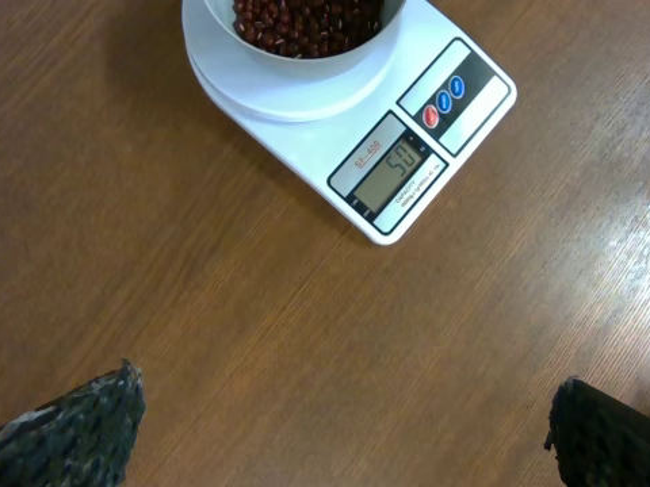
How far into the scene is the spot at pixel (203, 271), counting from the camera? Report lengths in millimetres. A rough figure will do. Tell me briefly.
Roughly 307 millimeters from the viewpoint.
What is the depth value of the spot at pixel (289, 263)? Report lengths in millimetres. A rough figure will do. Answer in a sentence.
The spot at pixel (289, 263) sits about 307 millimeters away.
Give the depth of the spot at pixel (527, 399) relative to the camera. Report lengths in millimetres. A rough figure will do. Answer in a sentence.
I'd estimate 294 millimeters.
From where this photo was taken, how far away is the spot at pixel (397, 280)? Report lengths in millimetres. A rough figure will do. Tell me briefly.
About 305 millimeters from the camera.
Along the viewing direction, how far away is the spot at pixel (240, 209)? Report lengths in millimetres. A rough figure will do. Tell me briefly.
About 312 millimeters from the camera.
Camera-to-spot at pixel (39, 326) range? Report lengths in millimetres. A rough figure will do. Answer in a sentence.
The depth is 305 millimeters.
